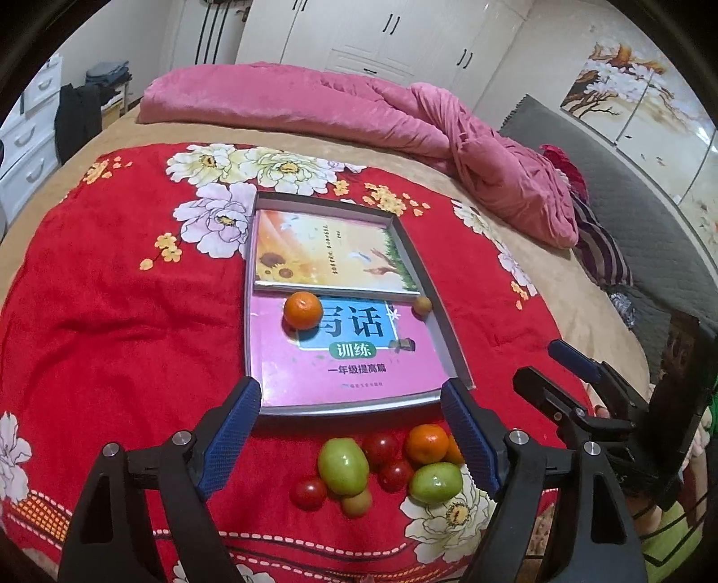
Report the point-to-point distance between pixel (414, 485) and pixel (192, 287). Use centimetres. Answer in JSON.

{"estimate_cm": 29.3}

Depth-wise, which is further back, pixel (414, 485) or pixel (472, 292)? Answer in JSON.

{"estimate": "pixel (472, 292)"}

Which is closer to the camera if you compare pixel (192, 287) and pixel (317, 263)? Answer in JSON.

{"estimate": "pixel (192, 287)"}

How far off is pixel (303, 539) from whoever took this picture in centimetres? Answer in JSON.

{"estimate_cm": 16.2}

